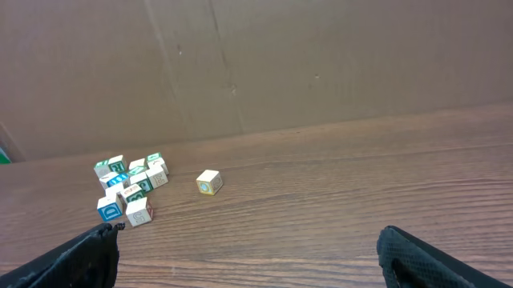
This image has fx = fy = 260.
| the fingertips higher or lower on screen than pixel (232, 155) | lower |
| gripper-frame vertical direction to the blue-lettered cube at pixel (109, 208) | down |
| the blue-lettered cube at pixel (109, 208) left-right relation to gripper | left |
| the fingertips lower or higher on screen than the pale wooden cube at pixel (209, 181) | lower |
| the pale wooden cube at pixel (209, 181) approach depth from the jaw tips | 0.29 meters |
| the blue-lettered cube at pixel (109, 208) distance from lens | 0.43 meters |
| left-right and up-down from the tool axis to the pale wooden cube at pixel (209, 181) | left: 0.08 meters and down: 0.17 meters |
